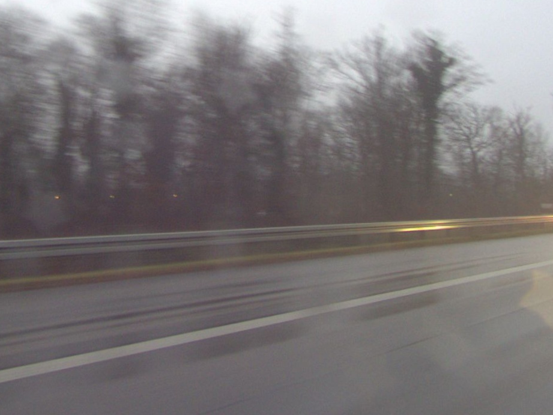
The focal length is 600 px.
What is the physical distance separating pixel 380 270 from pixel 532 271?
123 inches

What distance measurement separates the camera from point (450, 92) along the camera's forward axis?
204 ft

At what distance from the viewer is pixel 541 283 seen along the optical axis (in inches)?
455

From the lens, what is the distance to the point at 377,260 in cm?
1483

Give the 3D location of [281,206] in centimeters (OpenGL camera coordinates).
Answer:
(28, 6, -4618)

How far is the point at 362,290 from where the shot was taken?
9.81m

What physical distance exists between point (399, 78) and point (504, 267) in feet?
152

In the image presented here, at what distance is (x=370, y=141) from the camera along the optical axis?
5288cm

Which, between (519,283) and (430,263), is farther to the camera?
(430,263)

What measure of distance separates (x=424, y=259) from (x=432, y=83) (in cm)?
5094

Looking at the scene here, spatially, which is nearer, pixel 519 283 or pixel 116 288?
pixel 116 288

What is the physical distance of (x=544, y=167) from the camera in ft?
250

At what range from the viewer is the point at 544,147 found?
248ft

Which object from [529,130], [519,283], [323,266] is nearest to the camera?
[519,283]

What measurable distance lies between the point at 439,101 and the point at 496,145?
22.7 meters

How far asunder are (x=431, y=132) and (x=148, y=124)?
35.1 m

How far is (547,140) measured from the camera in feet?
246

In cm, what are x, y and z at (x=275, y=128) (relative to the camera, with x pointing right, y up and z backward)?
(-19, 574, -4606)

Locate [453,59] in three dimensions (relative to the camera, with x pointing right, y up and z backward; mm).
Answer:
(16565, 13783, -62264)

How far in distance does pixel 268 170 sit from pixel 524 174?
142 feet

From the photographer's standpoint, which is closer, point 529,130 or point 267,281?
point 267,281

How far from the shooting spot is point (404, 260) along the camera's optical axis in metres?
14.8

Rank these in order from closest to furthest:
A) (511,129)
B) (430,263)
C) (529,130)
(430,263) < (529,130) < (511,129)
